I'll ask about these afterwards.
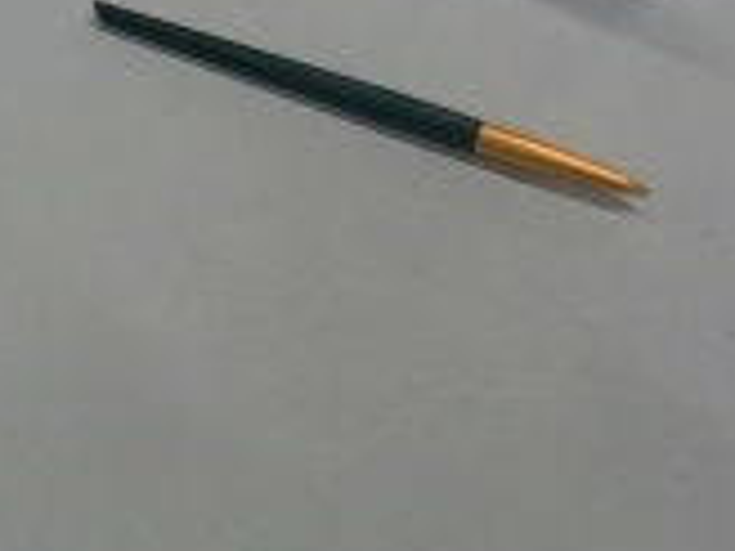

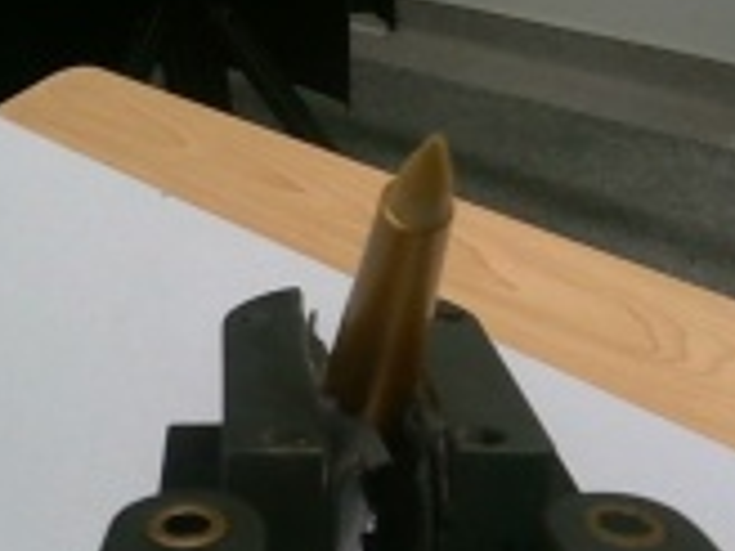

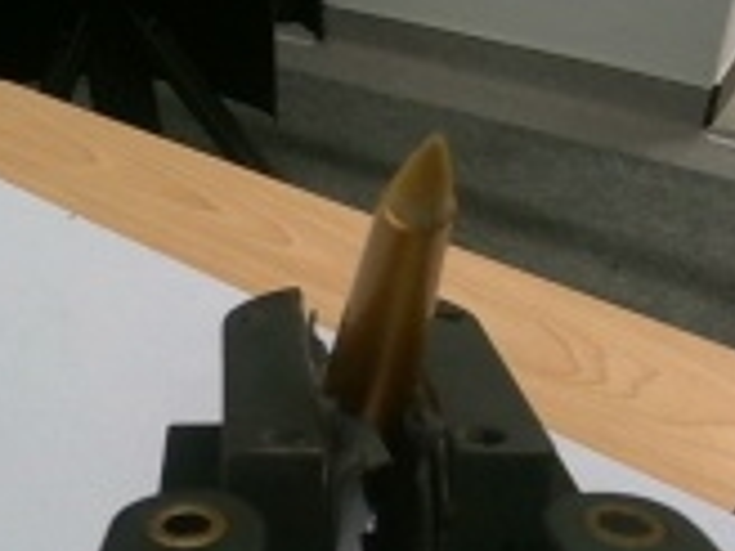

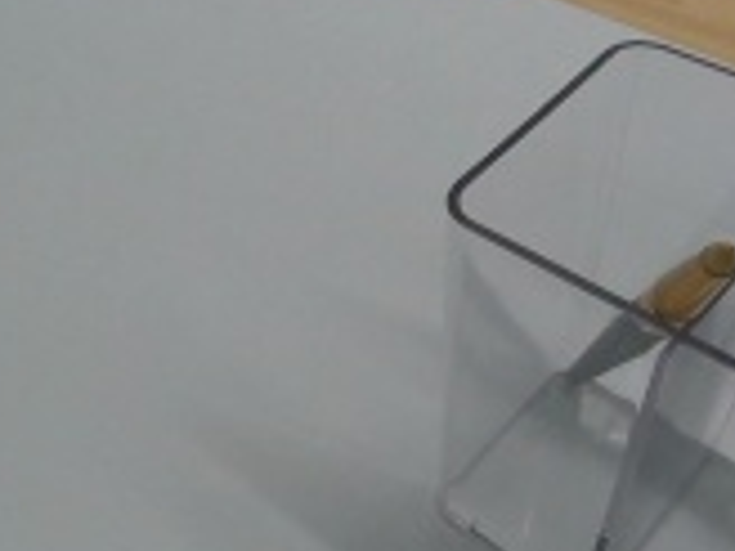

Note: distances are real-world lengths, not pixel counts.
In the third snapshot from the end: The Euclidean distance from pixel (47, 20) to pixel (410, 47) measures 81.1 cm.
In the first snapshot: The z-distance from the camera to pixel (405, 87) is 25.3 cm.
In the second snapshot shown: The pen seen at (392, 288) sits 8.3 cm from the camera.
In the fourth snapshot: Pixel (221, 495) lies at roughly 24.4 cm from the camera.
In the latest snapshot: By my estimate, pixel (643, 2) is 41.6 cm from the camera.
